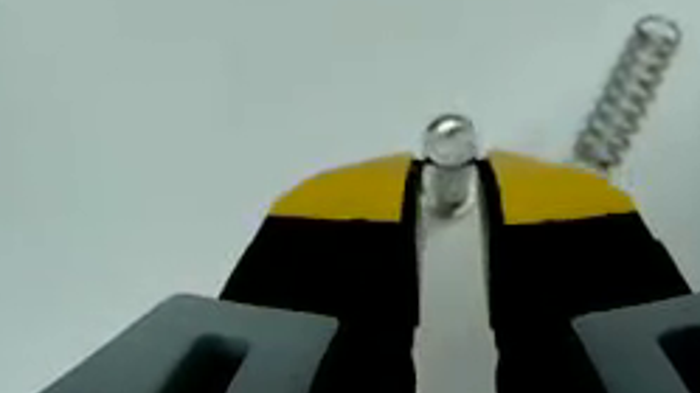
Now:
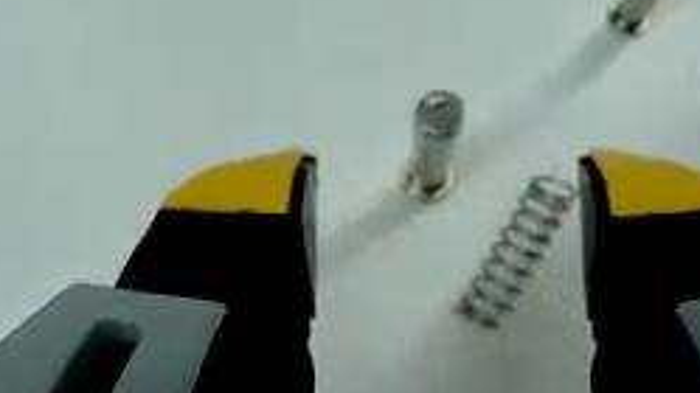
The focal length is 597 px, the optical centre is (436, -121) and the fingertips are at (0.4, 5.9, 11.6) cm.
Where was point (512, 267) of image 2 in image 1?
[616, 127]
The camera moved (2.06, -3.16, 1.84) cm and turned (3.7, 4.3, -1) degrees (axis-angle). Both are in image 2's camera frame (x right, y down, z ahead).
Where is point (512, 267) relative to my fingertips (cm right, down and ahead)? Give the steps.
Match in image 1: (616, 127)
Lens distortion: too large to triangulate
Depth ≈ 15.0 cm
Right of the camera ≈ 2.3 cm
Down from the camera ≈ 11.6 cm
From the fingertips = (right, down, depth) - fingertips = (2.3, 11.6, 15.0) - (0.4, 5.9, 11.6) = (1.9, 5.7, 3.4) cm
Would closing now pinch that exact spot? no
